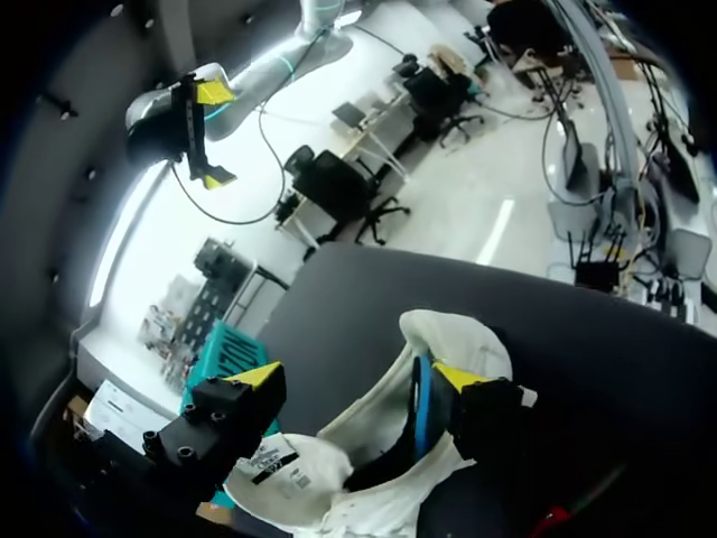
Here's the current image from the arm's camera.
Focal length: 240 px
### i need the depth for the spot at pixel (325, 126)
about 279.3 cm

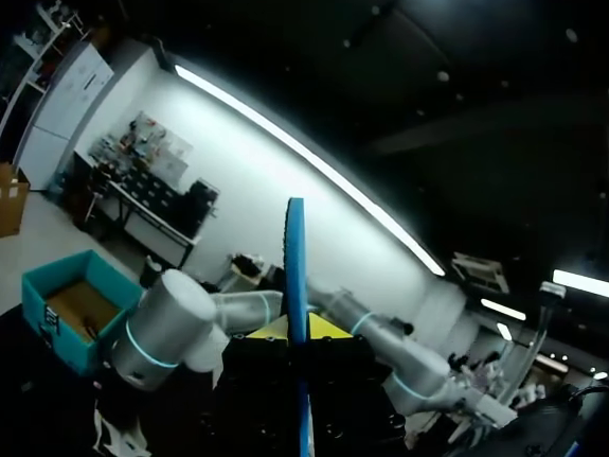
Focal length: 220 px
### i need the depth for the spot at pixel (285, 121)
about 274.1 cm

